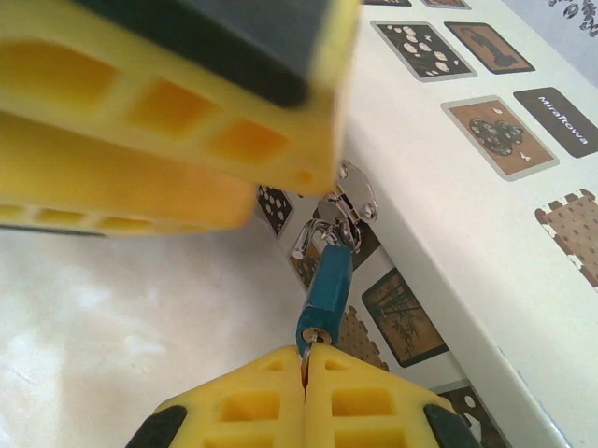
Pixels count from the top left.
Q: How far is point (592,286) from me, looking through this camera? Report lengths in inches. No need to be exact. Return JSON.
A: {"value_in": 4}
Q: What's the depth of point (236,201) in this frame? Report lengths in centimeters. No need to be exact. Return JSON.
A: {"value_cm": 9}
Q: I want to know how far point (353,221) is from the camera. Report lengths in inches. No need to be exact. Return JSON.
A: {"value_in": 5}
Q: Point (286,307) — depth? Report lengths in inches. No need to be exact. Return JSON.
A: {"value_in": 7}
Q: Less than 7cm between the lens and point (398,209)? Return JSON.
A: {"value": false}
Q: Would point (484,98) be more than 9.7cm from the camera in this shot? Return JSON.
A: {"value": true}
